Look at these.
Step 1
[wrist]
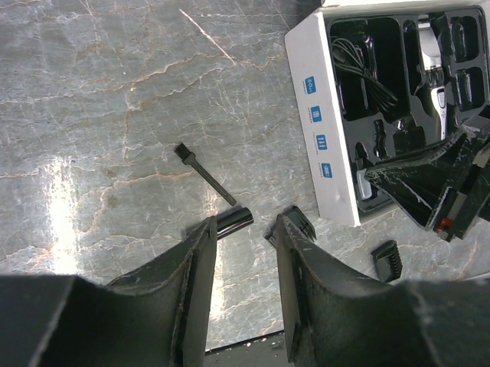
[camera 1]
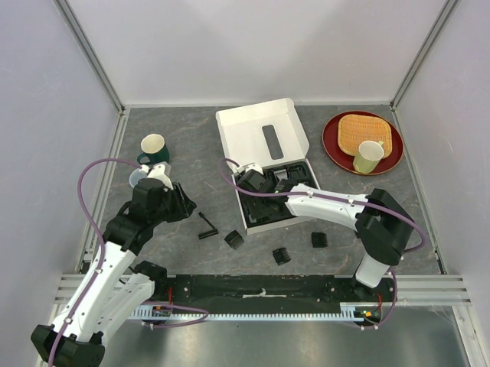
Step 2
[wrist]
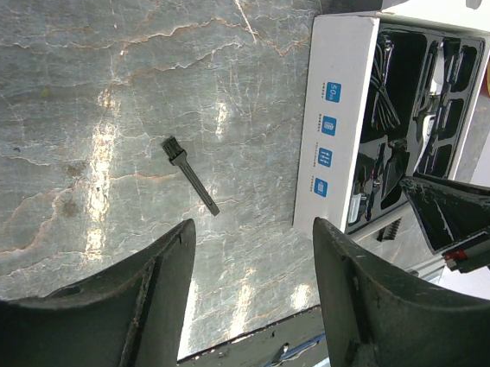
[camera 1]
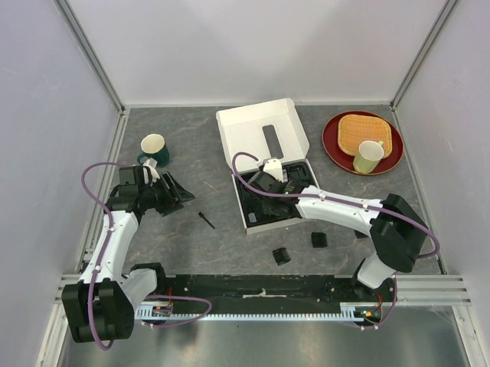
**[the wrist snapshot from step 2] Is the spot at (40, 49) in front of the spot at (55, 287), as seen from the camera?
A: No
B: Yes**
B: Yes

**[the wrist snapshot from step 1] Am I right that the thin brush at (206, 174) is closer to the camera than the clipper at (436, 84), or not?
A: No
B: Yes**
B: Yes

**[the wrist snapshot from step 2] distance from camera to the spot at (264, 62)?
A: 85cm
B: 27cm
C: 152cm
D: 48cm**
B: 27cm

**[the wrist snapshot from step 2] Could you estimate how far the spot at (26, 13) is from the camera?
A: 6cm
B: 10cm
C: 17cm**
C: 17cm

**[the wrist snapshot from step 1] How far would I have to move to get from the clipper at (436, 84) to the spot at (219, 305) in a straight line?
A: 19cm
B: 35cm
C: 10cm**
B: 35cm

